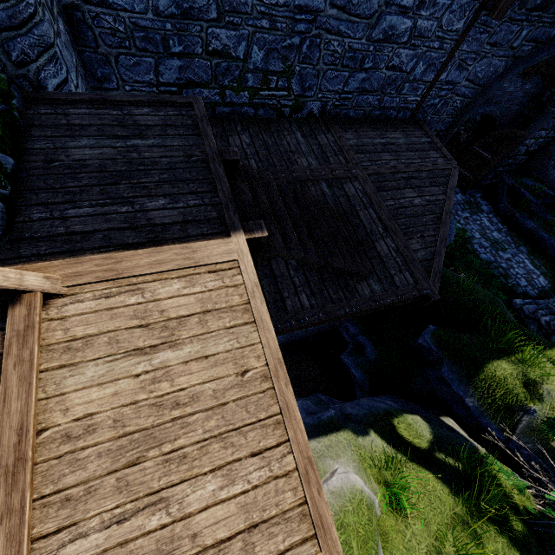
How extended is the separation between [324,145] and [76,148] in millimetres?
6352

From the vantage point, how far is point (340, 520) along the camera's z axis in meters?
3.38

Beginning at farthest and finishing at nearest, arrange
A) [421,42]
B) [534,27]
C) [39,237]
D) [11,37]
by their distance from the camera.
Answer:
[534,27] → [421,42] → [11,37] → [39,237]

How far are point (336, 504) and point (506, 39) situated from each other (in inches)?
495

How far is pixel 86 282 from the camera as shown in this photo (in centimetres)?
274

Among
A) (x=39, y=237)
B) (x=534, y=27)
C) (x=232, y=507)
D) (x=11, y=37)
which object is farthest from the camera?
(x=534, y=27)

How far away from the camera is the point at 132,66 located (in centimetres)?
607

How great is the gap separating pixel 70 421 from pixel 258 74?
7969 millimetres

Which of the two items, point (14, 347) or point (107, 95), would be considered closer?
point (14, 347)

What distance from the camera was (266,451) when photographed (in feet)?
7.89

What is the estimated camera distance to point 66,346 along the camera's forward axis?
2.47m

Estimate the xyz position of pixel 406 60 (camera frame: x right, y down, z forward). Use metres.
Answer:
(3.64, -6.14, 7.84)

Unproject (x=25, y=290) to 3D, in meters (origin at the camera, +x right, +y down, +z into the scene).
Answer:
(-2.22, 0.11, 2.44)

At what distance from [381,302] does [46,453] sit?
5446 mm

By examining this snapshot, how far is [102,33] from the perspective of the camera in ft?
17.9

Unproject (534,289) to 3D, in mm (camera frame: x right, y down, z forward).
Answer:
(10880, 495, 11742)

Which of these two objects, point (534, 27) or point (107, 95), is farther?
point (534, 27)

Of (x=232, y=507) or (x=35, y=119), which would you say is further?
(x=35, y=119)

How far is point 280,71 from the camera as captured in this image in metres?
7.09

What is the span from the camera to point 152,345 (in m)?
2.63

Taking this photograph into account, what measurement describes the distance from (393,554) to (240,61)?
9555mm

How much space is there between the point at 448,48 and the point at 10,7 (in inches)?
389

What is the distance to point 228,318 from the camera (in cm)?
289
